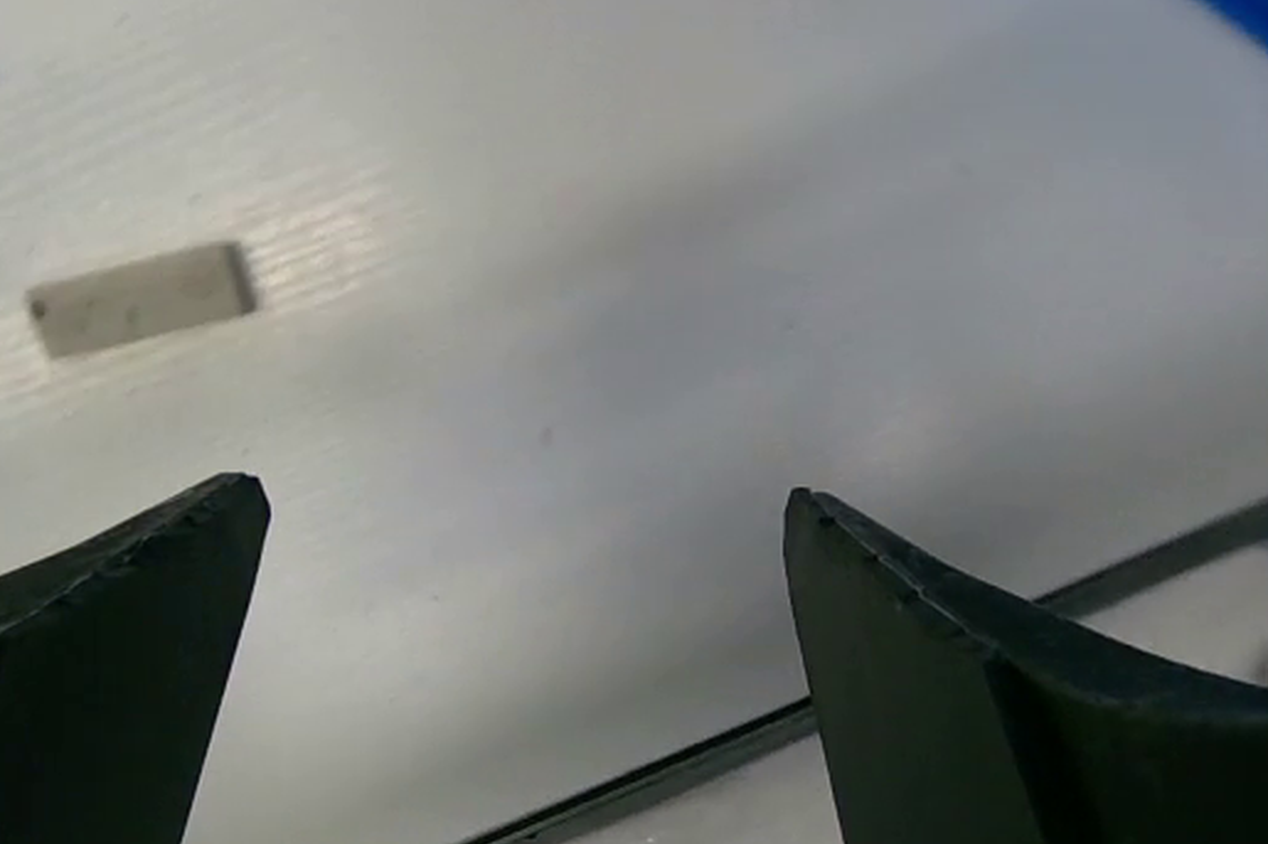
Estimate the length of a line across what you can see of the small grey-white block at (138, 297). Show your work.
Real size ~ 2.0 cm
Opposite edges: (131, 265), (149, 339)
Apparent size = sqrt((149 - 131)**2 + (339 - 265)**2) = 76 px
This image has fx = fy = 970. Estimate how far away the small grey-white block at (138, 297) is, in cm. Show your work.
Depth = focal length * real size / apparent size = 970 * 2.0 / 76 = 25.5 cm
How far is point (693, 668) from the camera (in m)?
0.297
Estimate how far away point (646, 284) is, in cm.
27.9
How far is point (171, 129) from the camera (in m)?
0.260
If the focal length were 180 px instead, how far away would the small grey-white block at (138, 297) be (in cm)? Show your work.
Depth = focal length * real size / apparent size = 180 * 2.0 / 76 = 4.7 cm
